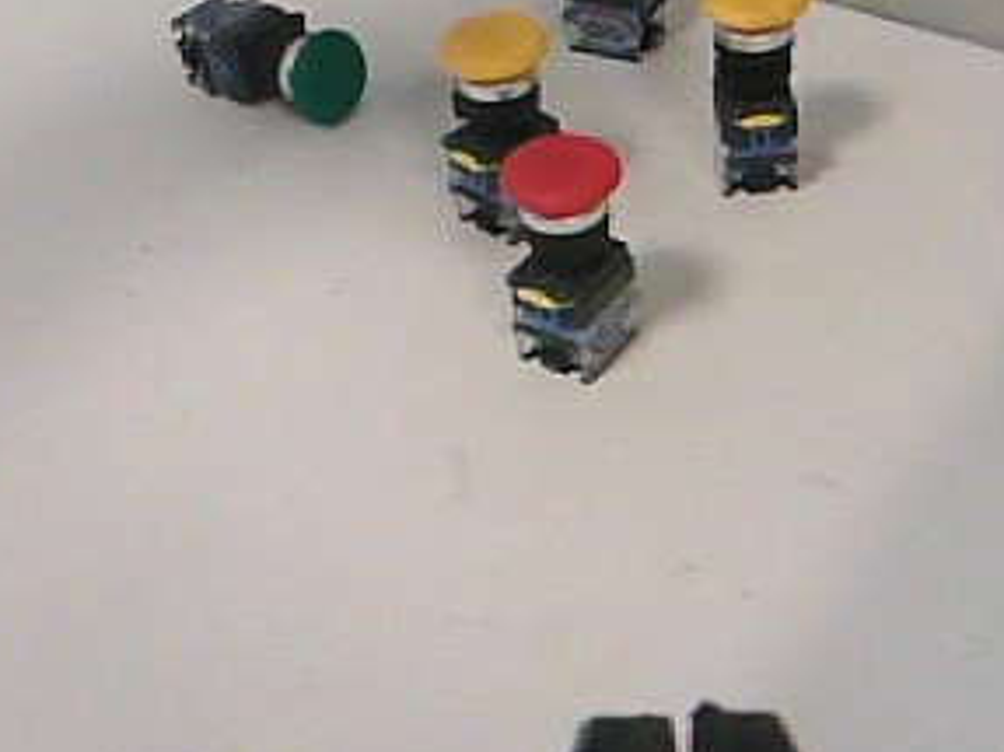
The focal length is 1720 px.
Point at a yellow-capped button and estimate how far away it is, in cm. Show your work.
Location: (488, 47)
Edges: (439, 47), (547, 47)
Apparent size = 547 − 439 = 108 px
Actual size ≈ 3.8 cm
Distance = focal length × actual size ÷ apparent size = 1720 × 3.8 ÷ 108 = 60.5 cm
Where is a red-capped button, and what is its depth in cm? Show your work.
Location: (557, 176)
Edges: (502, 176), (620, 176)
Apparent size = 620 − 502 = 118 px
Actual size ≈ 3.8 cm
Distance = focal length × actual size ÷ apparent size = 1720 × 3.8 ÷ 118 = 55.4 cm
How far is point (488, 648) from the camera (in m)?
0.506
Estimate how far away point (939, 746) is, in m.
0.473
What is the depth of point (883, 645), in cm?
50.1
